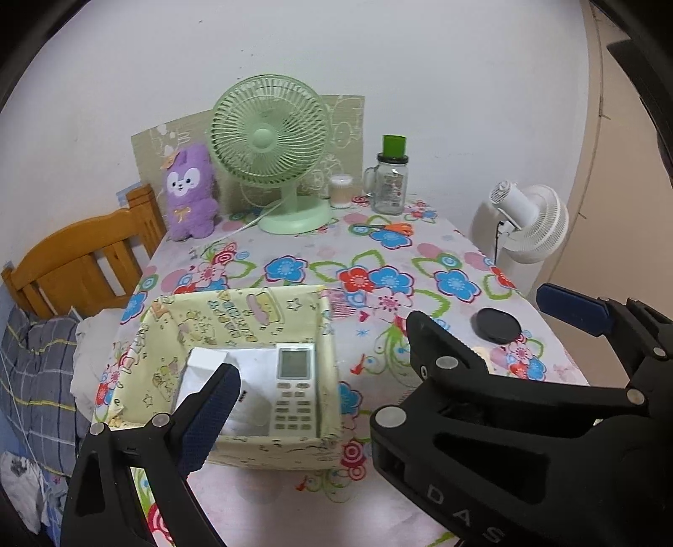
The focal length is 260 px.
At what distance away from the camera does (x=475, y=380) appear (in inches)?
2.39

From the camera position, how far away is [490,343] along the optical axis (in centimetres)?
30.9

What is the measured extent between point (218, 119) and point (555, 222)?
34.39 inches

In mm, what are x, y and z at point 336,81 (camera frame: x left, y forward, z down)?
(6, 464, -508)

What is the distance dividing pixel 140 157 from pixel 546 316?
1.853 metres

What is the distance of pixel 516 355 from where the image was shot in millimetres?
291

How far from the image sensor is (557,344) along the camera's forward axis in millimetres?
295

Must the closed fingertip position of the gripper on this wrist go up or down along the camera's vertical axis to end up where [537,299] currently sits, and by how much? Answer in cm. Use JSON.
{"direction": "up", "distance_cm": 3.1}

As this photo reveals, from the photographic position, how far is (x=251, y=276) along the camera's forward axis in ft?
1.370

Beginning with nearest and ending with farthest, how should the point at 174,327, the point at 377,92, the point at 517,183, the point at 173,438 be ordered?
the point at 173,438 < the point at 174,327 < the point at 377,92 < the point at 517,183

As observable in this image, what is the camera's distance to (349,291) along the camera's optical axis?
0.389m

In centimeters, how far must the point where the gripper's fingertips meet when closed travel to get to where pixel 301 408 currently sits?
12.6

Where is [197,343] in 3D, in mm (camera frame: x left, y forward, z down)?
(176, 283, 61)

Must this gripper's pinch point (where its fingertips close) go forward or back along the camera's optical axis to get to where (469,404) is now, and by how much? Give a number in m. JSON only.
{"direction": "back", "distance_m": 0.072}

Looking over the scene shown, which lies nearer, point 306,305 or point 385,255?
point 306,305

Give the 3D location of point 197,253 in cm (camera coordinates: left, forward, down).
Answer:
(29.1, 47.2, -8.3)

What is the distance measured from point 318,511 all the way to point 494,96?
3.347 feet

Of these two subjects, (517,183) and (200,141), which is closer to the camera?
(200,141)

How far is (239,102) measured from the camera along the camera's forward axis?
310 millimetres

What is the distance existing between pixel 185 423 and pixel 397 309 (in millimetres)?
324

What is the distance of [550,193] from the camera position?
0.572 metres

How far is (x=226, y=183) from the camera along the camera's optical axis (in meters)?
0.572

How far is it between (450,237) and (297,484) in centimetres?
52.6

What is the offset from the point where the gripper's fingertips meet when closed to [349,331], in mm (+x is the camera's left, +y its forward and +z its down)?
(-14, 202, 14)

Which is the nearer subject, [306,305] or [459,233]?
[306,305]

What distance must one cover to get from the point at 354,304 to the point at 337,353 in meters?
0.087

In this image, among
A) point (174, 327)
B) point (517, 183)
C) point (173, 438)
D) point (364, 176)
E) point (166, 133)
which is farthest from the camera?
point (517, 183)
